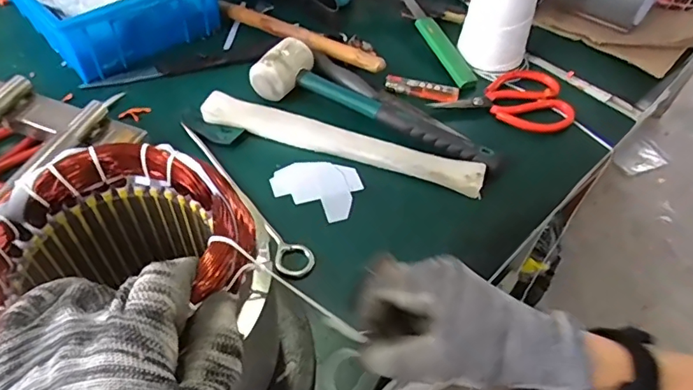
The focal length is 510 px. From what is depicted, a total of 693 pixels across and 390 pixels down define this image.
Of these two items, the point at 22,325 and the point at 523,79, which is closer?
the point at 22,325

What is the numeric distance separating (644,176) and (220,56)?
1.387 meters

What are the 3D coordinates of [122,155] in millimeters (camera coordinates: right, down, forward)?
(-126, -22, 287)

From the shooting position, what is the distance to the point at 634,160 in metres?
1.603

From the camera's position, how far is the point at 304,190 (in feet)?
1.614

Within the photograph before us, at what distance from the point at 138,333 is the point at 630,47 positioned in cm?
69.0

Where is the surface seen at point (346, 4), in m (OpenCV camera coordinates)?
(0.000, -0.258, 0.688)

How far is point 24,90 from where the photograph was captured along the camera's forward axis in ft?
1.614

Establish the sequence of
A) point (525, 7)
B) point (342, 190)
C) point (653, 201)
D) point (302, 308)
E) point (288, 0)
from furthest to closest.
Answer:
point (653, 201) > point (288, 0) > point (525, 7) > point (342, 190) > point (302, 308)

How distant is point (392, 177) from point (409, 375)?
0.797ft

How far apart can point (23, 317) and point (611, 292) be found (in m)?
1.429

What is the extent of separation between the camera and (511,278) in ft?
2.899

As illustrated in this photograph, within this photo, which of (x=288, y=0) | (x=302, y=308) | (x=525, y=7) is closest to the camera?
(x=302, y=308)

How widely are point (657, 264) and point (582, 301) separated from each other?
22.1cm

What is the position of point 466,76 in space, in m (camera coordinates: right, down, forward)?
(0.141, -0.139, 0.594)

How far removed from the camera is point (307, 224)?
1.552 ft

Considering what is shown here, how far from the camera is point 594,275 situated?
136.3 cm

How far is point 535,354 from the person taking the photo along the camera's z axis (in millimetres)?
284

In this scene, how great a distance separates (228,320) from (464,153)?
345 mm

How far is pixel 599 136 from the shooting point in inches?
22.79

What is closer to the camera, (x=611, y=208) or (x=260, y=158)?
(x=260, y=158)

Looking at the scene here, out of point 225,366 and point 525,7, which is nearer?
point 225,366

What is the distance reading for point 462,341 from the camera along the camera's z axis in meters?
0.288
